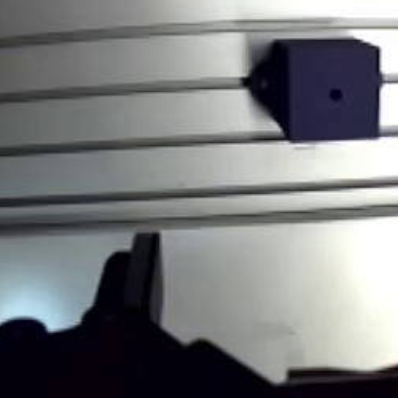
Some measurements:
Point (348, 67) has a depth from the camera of 46 cm.
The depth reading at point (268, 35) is 51 cm.
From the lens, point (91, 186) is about 56 cm away.
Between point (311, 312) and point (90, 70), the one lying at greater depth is point (311, 312).
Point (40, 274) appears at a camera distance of 58 cm.
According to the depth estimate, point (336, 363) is 63 cm from the camera.
